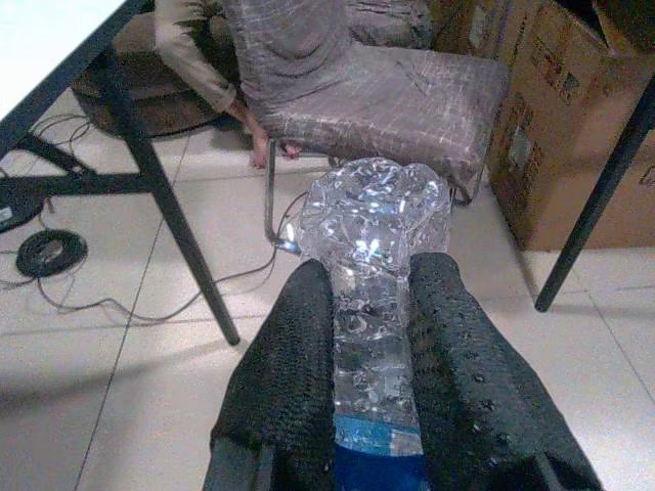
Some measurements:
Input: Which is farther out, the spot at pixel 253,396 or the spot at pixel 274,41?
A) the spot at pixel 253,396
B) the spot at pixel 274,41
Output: B) the spot at pixel 274,41
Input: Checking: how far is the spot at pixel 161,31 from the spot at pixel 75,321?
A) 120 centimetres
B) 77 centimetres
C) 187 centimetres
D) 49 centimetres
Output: B) 77 centimetres
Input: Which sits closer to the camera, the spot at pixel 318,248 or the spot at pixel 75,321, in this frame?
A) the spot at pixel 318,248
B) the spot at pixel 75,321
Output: A) the spot at pixel 318,248
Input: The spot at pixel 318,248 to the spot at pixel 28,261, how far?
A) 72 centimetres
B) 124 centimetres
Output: B) 124 centimetres
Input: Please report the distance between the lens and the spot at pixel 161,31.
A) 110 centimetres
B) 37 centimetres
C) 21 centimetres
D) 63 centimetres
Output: A) 110 centimetres
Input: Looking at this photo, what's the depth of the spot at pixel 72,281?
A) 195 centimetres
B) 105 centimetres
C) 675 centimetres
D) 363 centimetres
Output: B) 105 centimetres
